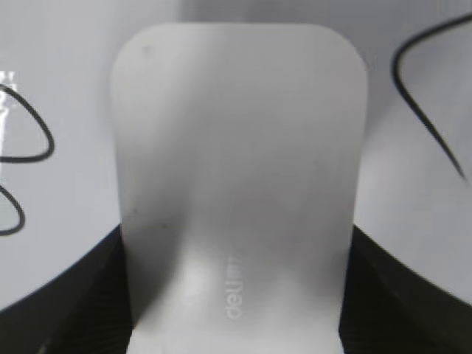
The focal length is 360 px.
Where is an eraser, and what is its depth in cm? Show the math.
Position in the image: (236, 147)
Edges: (119, 188), (355, 188)
Span in the image = 355 - 119 = 236 px
Physical span ~ 6.1 cm
Distance from the camera = focal length * physical span / span in the image = 360 * 6.1 / 236 = 9.3 cm
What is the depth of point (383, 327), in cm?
7.6
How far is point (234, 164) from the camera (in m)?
0.09
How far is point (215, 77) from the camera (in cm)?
8.7
